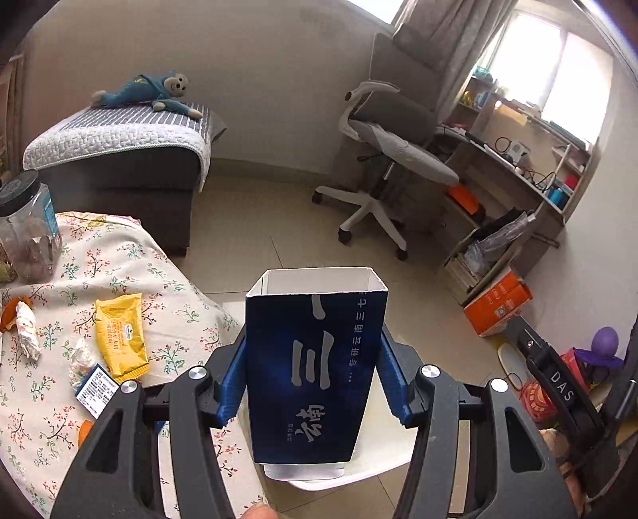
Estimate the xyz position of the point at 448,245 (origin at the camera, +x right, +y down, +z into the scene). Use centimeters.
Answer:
(90.0, -12.5, 147.1)

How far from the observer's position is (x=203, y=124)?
1.913 feet

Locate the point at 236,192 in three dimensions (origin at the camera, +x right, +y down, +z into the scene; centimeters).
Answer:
(-35.9, -33.0, 106.3)

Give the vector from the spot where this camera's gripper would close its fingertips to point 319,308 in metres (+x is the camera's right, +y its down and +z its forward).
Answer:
(0.002, -0.018, -0.038)

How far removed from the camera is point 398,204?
1424 millimetres

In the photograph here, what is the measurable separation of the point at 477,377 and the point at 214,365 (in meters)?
1.063

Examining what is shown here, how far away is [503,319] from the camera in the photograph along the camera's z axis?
86.3 centimetres

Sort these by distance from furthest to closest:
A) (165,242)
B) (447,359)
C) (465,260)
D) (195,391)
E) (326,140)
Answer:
(326,140)
(465,260)
(447,359)
(165,242)
(195,391)

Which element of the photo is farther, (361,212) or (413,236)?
(413,236)

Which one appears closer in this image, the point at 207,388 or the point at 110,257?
the point at 207,388

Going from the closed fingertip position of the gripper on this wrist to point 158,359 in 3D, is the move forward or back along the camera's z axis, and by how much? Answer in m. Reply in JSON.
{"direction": "forward", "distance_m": 0.108}

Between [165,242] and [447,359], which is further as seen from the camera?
[447,359]

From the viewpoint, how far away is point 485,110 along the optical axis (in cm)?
107.2

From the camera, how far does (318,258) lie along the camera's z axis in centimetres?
93.5

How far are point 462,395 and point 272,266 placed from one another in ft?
2.524

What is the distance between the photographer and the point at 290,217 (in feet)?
3.497

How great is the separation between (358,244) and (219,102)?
0.922m

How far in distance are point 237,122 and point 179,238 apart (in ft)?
2.272

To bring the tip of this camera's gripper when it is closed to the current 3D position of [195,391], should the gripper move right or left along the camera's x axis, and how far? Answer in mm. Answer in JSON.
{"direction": "left", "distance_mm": 37}

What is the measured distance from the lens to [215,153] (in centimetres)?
105.4

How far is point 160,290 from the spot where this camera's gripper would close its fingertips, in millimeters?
287

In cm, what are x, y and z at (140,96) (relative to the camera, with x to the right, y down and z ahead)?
(-56.3, -54.7, 50.5)

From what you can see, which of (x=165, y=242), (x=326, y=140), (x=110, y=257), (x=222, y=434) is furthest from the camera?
(x=326, y=140)

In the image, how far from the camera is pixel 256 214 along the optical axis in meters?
0.988

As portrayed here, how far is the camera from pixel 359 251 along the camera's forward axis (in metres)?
1.068

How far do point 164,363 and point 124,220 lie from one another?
286 millimetres

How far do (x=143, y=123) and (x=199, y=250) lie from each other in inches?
17.14
